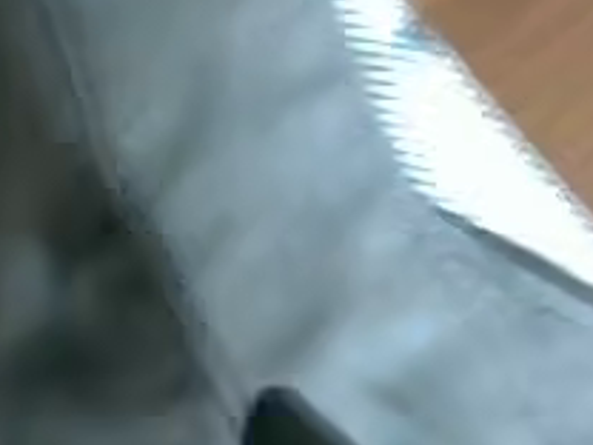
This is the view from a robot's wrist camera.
Which sits in front relative to the camera, the spot at (560, 67) or the spot at (149, 355)?
the spot at (149, 355)
Given 4 inches, is the spot at (468, 183) nearer the camera than that?
no
Estimate how far from the lens the spot at (132, 109) is.
5.3 inches
Tell me the distance between the camera and the spot at (135, 221).
5.4 inches
Can you tell how far the spot at (392, 152) is from the camera?
6.1 inches
From the camera, how far is the spot at (118, 258)?
5.3 inches
